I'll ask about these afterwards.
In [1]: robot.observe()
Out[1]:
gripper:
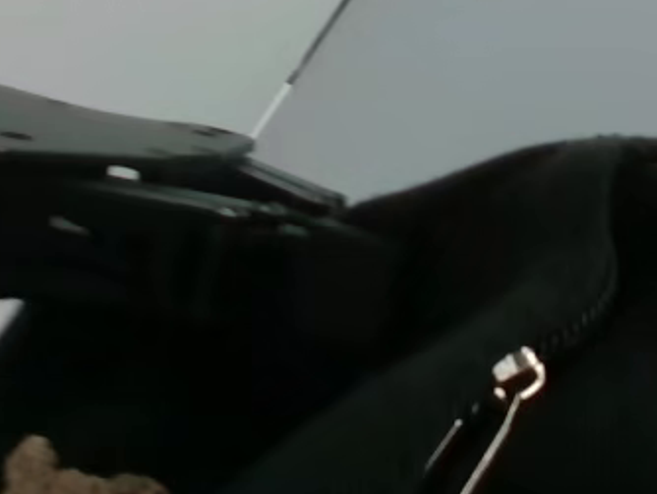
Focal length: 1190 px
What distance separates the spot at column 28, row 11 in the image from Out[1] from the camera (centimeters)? 78
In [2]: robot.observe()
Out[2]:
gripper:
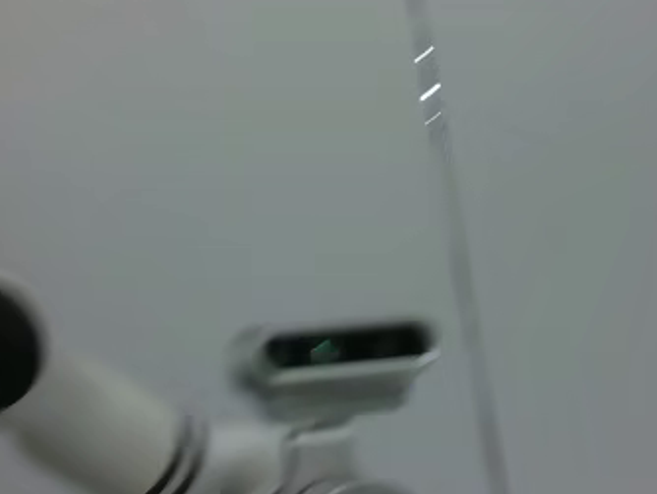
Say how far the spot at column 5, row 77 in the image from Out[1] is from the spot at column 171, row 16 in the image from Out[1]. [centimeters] 13
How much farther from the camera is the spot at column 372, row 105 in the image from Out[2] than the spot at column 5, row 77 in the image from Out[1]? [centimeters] 12
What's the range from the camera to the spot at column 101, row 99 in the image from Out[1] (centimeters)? 83
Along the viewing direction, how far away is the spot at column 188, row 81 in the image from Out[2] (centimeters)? 90
